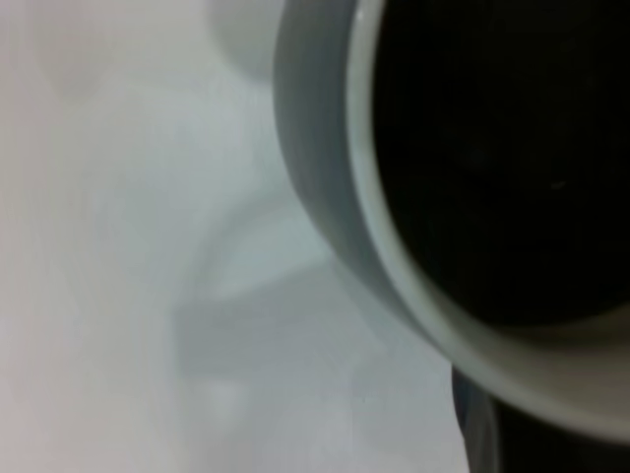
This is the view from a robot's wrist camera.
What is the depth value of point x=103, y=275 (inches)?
6.7 in
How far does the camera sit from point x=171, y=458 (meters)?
0.188 m
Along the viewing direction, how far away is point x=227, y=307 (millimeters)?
177 mm
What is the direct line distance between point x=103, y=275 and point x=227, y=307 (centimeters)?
3.6 cm
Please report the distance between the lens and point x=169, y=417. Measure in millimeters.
184 mm
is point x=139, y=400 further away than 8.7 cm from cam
Yes
